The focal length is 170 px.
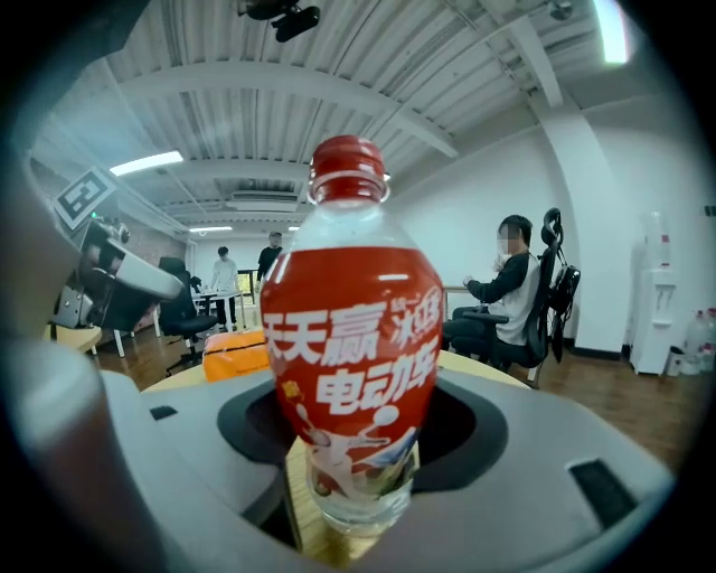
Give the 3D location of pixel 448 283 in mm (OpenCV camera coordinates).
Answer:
(1375, -32, 2450)

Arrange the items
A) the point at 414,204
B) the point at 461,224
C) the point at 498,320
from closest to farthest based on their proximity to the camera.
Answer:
1. the point at 498,320
2. the point at 461,224
3. the point at 414,204

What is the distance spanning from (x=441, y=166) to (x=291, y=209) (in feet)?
10.271

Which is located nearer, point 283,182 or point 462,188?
point 462,188

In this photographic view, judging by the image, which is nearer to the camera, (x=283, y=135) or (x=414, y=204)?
(x=283, y=135)

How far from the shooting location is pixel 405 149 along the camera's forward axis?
217.0cm

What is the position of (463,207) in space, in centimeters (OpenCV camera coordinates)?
(144.9, -108.3, 201.6)

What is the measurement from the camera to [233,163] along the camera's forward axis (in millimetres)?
1894

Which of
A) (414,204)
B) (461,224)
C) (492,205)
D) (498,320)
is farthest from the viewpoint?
(414,204)

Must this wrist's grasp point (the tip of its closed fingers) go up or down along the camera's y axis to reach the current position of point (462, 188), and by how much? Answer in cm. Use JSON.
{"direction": "up", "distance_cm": 140.2}

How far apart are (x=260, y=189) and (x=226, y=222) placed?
5.939 feet

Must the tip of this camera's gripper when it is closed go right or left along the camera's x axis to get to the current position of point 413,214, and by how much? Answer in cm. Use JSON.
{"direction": "right", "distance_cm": 98.5}

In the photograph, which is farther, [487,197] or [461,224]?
[461,224]

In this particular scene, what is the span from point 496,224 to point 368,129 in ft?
6.658

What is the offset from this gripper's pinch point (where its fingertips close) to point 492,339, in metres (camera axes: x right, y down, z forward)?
(0.696, 0.224, 0.615)

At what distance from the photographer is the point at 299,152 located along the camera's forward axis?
212.3 cm

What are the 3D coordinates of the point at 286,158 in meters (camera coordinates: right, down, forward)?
(-1.137, -2.016, 2.202)

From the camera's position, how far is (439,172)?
86.52 inches

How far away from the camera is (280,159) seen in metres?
2.209

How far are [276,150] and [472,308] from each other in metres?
3.119

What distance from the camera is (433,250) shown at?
102.29 inches

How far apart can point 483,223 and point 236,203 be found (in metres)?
4.175

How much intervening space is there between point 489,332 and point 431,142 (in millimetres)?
2269

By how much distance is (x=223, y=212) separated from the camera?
125.12 inches

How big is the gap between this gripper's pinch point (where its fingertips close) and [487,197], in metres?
2.552

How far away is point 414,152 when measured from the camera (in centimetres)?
223.0

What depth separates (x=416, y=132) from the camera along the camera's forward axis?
1534mm
